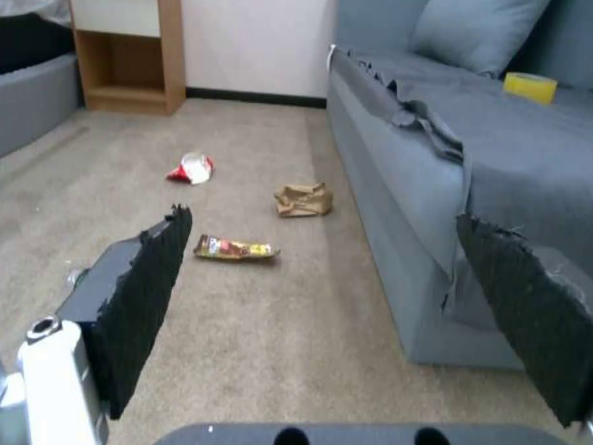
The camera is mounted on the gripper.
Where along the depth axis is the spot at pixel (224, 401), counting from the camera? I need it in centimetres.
51.0 cm

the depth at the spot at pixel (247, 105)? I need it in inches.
70.3 in

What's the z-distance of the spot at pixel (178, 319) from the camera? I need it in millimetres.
624 mm

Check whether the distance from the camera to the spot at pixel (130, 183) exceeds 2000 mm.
No

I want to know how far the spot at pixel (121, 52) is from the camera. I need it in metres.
1.656 m

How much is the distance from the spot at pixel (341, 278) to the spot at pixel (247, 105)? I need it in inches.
49.2 in

